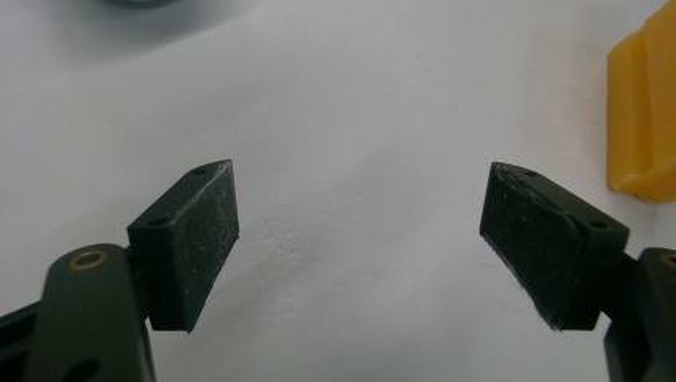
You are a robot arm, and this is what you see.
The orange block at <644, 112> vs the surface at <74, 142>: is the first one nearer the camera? no
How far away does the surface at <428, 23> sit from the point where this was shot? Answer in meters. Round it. I'd say 0.21 m.
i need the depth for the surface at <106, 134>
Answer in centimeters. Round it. About 16 cm.
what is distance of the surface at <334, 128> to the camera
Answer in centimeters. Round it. It's about 18 cm away.
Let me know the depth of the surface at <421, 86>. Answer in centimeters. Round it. Around 19 cm.
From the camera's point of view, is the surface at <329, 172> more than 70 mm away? yes
